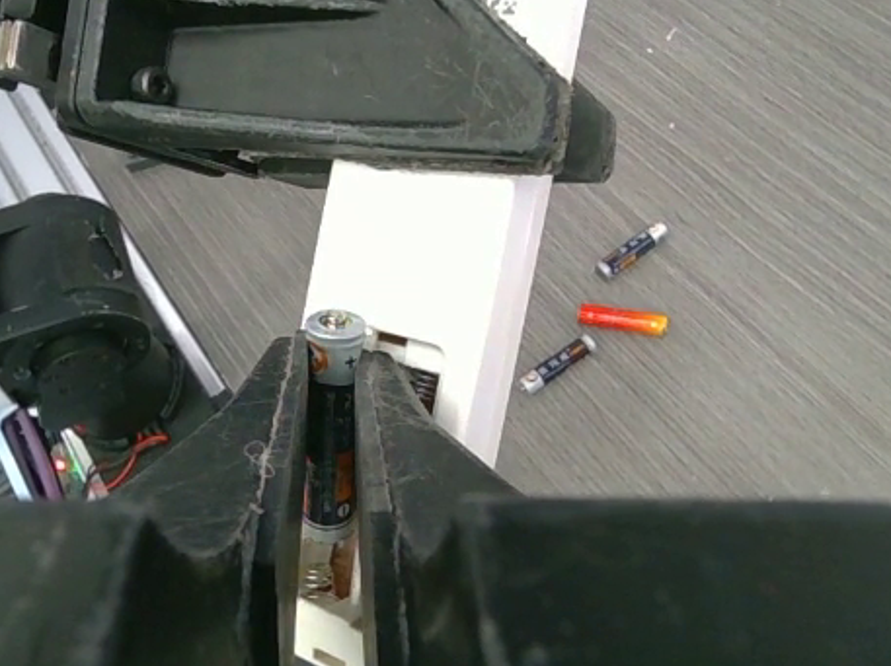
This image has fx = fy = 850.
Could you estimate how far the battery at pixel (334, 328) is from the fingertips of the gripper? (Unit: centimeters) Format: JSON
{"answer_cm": 1.3}
